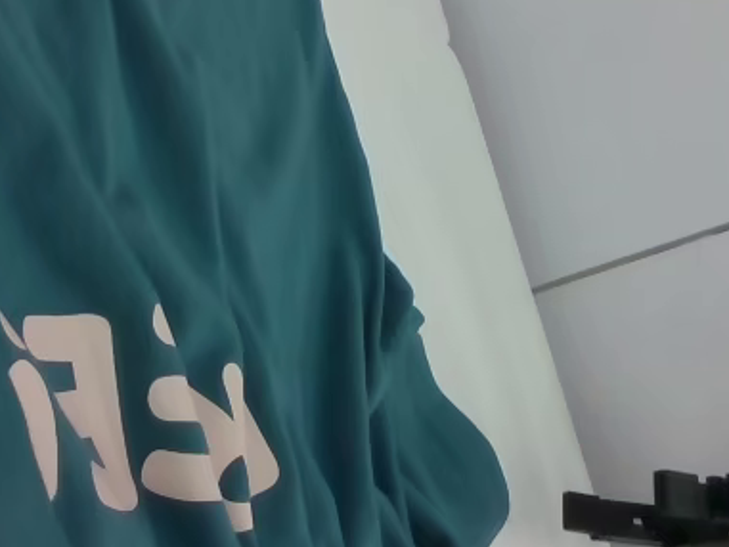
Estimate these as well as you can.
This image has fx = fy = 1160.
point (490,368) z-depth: 69 centimeters.
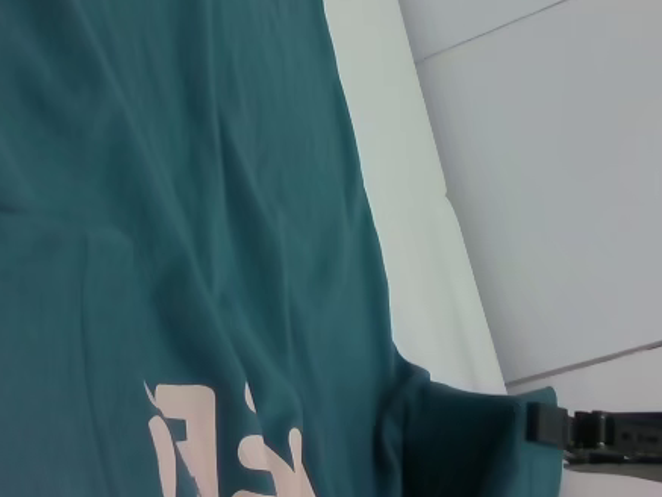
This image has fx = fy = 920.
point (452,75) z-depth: 101 centimeters.
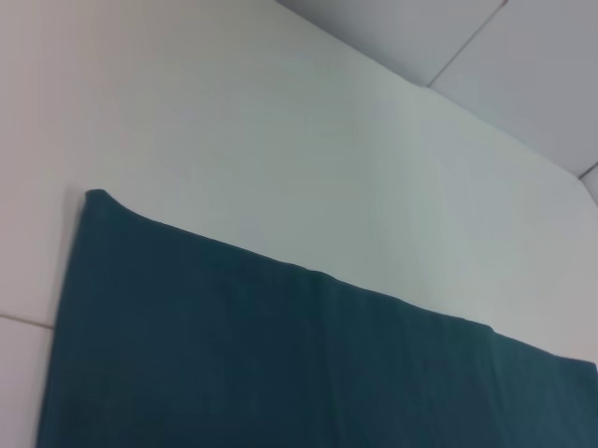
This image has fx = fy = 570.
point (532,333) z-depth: 57 centimeters.
